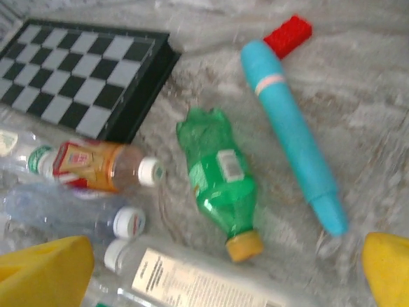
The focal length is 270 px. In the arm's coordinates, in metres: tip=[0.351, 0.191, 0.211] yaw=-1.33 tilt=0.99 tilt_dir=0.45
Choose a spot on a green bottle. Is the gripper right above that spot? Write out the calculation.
Green bottle: pixel (220, 176)
Going straight down, the gripper lands at: (289, 278)
Error right in the picture: about -0.044 m
Error up in the picture: about 0.082 m
Picture right, in the arm's axes = (cos(yaw), sin(yaw)) = (cos(-1.33), sin(-1.33)) = (0.238, -0.971)
Picture up, in the arm's axes = (-sin(yaw), cos(yaw)) = (0.971, 0.238)
Move = error right * picture right + error up * picture up = -0.044 * (0.238, -0.971) + 0.082 * (0.971, 0.238) = (0.069, 0.062) m
New position = tip + move = (0.351, 0.191) + (0.069, 0.062) = (0.420, 0.253) m
Distance to move = sqrt(0.069^2 + 0.062^2) = 0.093 m
Lined up (within 0.02 m)? 0.093 >= 0.02, so no
